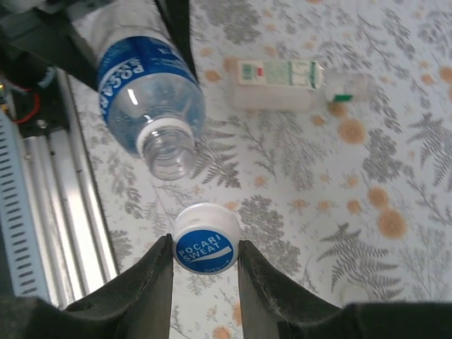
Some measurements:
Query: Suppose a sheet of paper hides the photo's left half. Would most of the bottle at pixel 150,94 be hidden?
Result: yes
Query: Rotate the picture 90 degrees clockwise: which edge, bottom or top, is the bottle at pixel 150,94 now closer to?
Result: top
